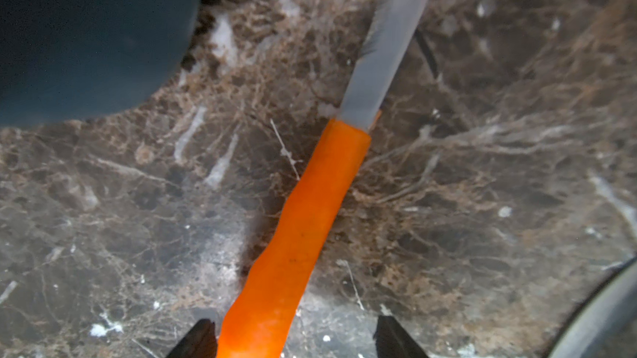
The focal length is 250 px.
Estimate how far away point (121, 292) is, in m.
0.121
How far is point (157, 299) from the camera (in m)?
0.119
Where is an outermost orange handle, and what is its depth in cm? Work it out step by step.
Location: (259, 317)
Edges: (256, 259), (307, 281)
Size in the image = sqrt((307 - 256)^2 + (281 - 259)^2) = 56 px
True size: about 2.1 cm
Depth = focal length * true size / size in the image = 250 * 2.1 / 56 = 9.4 cm
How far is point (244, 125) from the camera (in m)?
0.093
